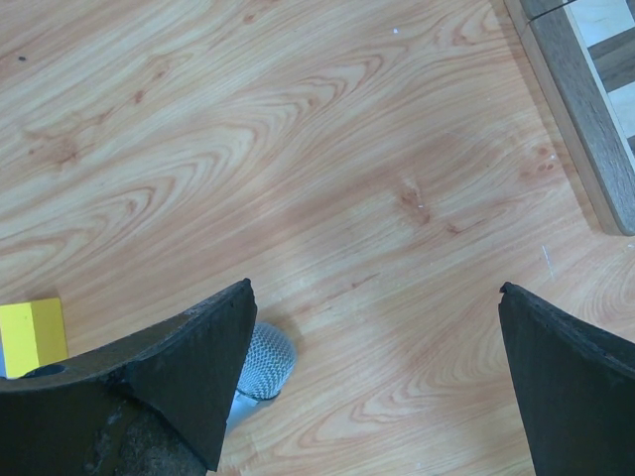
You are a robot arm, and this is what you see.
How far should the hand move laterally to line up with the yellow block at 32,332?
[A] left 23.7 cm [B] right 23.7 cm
A
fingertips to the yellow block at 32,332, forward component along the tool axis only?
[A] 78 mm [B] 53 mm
B
